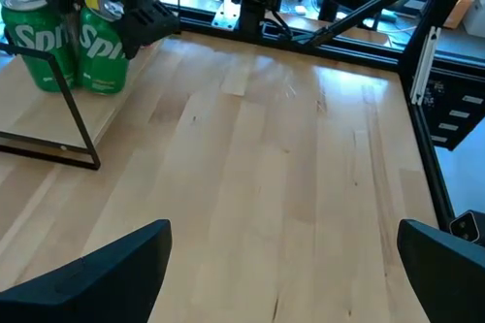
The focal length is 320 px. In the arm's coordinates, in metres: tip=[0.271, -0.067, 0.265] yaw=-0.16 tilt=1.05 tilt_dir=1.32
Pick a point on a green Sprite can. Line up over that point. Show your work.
Green Sprite can: pixel (34, 25)
Where the gripper would land: below the image
Error right in the image ~ -0.264 m
Error up in the image ~ 0.337 m
Image right, in the arm's axes = (cos(yaw), sin(yaw)) = (cos(-0.16), sin(-0.16)) = (0.987, -0.159)
Image up, in the arm's axes = (-sin(yaw), cos(yaw)) = (0.159, 0.987)
Move = error right * image right + error up * image up = -0.264 * (0.987, -0.159) + 0.337 * (0.159, 0.987) = (-0.207, 0.375) m
Goal = tip + move = (0.271, -0.067) + (-0.207, 0.375) = (0.064, 0.308) m
Length of the move = sqrt((-0.207)**2 + 0.375**2) = 0.428 m
Lined up before moving (within 0.02 m)? 0.428 >= 0.02, so no
